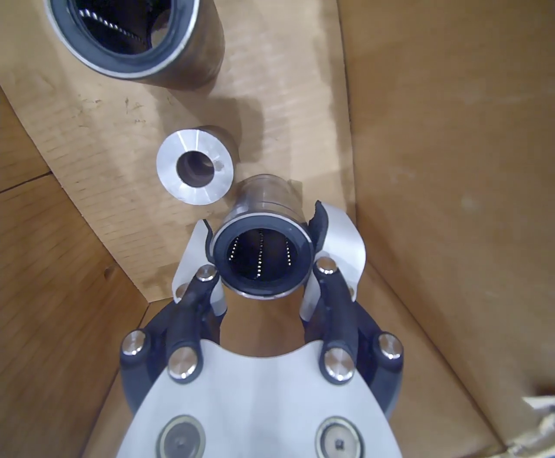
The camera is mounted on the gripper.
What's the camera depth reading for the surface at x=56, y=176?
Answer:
Approximately 141 mm.
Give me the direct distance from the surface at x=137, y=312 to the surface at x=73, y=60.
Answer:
Approximately 193 mm.
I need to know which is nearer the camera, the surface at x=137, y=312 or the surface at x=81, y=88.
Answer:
The surface at x=81, y=88.
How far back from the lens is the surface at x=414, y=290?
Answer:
Approximately 121 mm.
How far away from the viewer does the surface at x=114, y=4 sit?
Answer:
Approximately 69 mm.
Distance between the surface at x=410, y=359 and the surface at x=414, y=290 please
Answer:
Approximately 39 mm.
